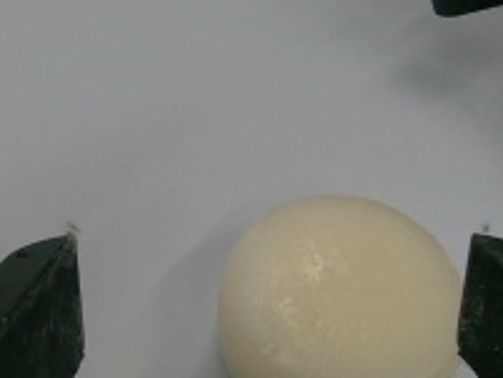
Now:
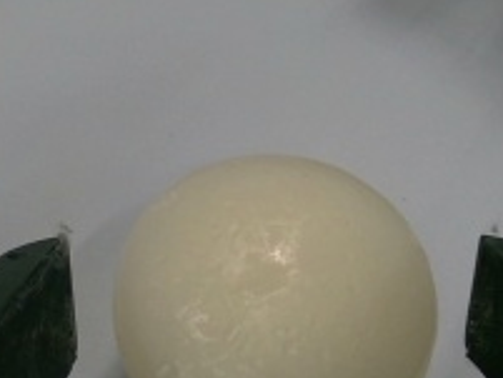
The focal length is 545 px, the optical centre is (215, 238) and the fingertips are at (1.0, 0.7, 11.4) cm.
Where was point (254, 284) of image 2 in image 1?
[331, 288]
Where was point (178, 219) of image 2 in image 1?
[271, 239]
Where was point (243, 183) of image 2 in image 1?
[317, 214]
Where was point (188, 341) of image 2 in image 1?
[286, 328]
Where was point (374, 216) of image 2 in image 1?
[417, 239]
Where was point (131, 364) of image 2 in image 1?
[238, 345]
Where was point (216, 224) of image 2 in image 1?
[300, 244]
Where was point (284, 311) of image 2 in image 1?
[354, 308]
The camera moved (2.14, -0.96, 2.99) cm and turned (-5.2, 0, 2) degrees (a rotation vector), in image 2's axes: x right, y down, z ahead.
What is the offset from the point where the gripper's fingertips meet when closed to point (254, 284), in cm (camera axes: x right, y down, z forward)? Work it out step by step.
Match in image 1: (331, 288)
Lens distortion: small
Corrected for the turn = (331, 288) rotated by (5.2, 0, -2) degrees = (331, 234)
Disparity in x = 331 − 254 = 77 px
Pixels from centre = 331 − 215 = 116 px
Depth = (focal length × move right − pixels from centre × move ahead) / disparity = (545 × 2.14 − 116 × 2.99) / 77 = (1166.3 − 346.84) / 77 = 819.46 / 77 = 10.6 cm
Right of the camera = (x − centre x) × depth / focal length = (254 − 215) × 10.6 / 545 = 0.8 cm
Down from the camera = (y − centre y) × depth / focal length = (284 − 238) × 10.6 / 545 = 0.9 cm
Offset = (right, down, depth) − fingertips = (0.8, 0.9, 10.6) − (1.0, 0.7, 11.4) = (-0.2, 0.2, -0.8) cm
Between the fingers? yes
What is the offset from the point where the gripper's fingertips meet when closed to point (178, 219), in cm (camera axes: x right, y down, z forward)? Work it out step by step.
Match in image 1: (271, 239)
Lens distortion: small
Corrected for the turn = (271, 239) rotated by (5.2, 0, -2) degrees = (270, 187)
Disparity in x = 270 − 178 = 92 px
Pixels from centre = 270 − 215 = 55 px
Depth = (focal length × move right − pixels from centre × move ahead) / disparity = (545 × 2.14 − 55 × 2.99) / 92 = (1166.3 − 164.45) / 92 = 1001.85 / 92 = 10.9 cm
Right of the camera = (x − centre x) × depth / focal length = (178 − 215) × 10.9 / 545 = -0.7 cm
Down from the camera = (y − centre y) × depth / focal length = (219 − 238) × 10.9 / 545 = -0.4 cm
Offset = (right, down, depth) − fingertips = (-0.7, -0.4, 10.9) − (1.0, 0.7, 11.4) = (-1.7, -1.1, -0.5) cm
Between the fingers? maybe
